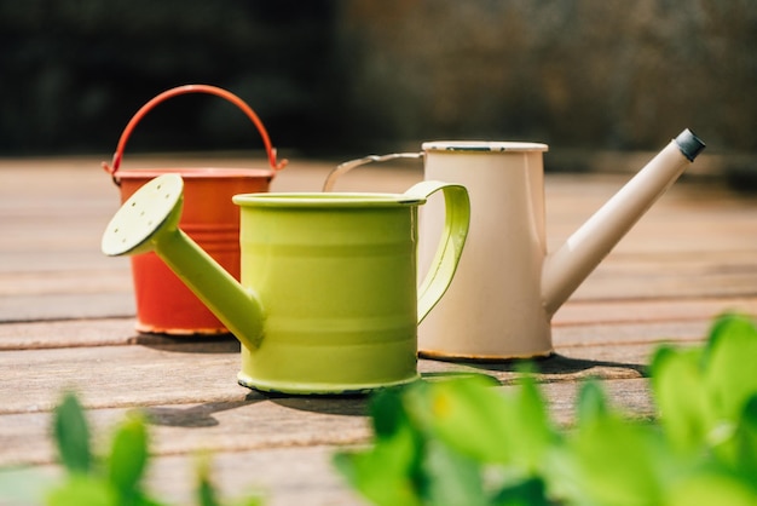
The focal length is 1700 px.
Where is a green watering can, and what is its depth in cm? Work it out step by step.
Location: (308, 280)
Edges: (102, 243), (435, 302)
Apparent size = √((435 − 102)² + (302 − 243)²) = 338 px
Physical size ≈ 15.8 cm
Distance from the camera = focal length × physical size ÷ apparent size = 1700 × 15.8 ÷ 338 = 79.5 cm
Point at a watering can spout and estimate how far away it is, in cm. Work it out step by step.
Location: (614, 222)
Edges: (542, 297), (694, 137)
Apparent size = √((694 − 542)² + (297 − 137)²) = 221 px
Physical size ≈ 11.6 cm
Distance from the camera = focal length × physical size ÷ apparent size = 1700 × 11.6 ÷ 221 = 89.2 cm
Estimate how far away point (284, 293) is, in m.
0.794
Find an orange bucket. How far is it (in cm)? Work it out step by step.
Location: (195, 220)
Edges: (168, 332), (219, 90)
Apparent size = √((219 − 168)² + (332 − 90)²) = 247 px
Physical size ≈ 13.8 cm
Distance from the camera = focal length × physical size ÷ apparent size = 1700 × 13.8 ÷ 247 = 95.0 cm
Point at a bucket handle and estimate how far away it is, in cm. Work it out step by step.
Location: (190, 90)
Edges: (122, 133), (258, 119)
Apparent size = √((258 − 122)² + (133 − 119)²) = 137 px
Physical size ≈ 8.0 cm
Distance from the camera = focal length × physical size ÷ apparent size = 1700 × 8.0 ÷ 137 = 99.3 cm
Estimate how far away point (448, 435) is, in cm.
55.0
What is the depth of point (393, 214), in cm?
79.7
